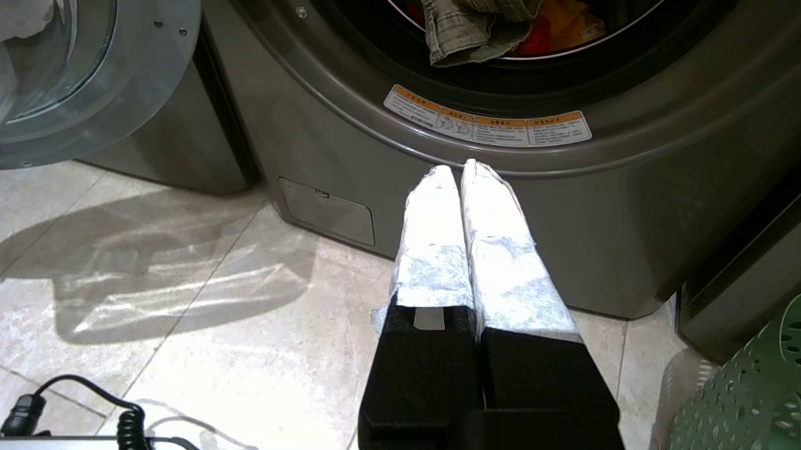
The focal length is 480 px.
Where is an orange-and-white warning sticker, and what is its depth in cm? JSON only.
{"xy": [488, 123], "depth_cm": 55.5}
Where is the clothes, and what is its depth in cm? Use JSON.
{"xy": [490, 12], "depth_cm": 56.7}
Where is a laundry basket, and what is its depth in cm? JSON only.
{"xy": [794, 389], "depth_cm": 37.2}
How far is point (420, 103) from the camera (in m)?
0.568
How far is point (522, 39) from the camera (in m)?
0.585
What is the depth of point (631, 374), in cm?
70.8
